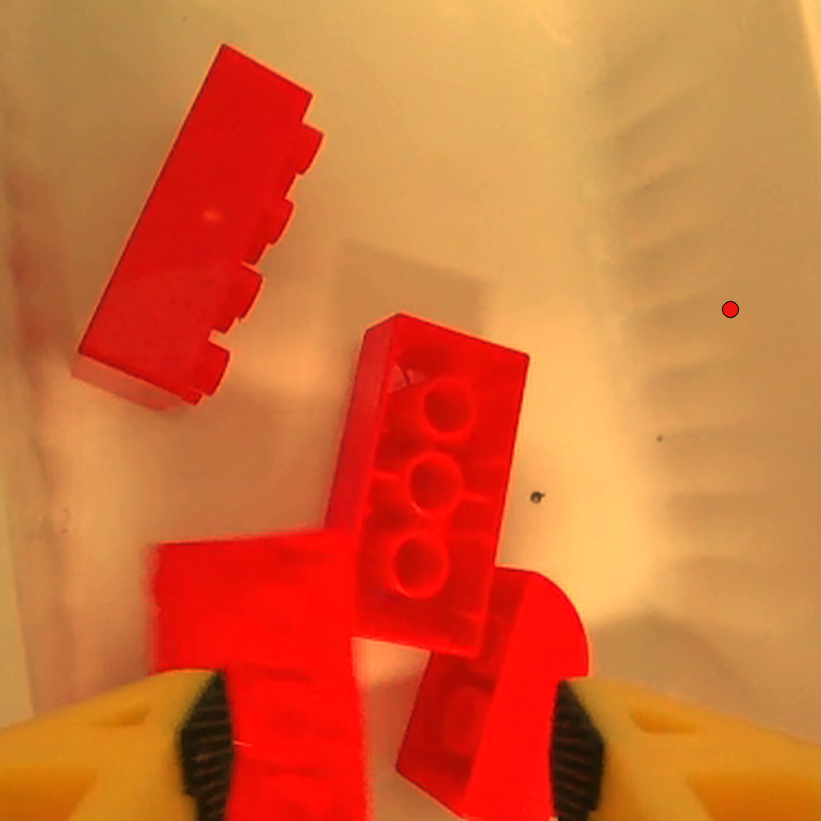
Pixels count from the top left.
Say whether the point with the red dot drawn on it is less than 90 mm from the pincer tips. no
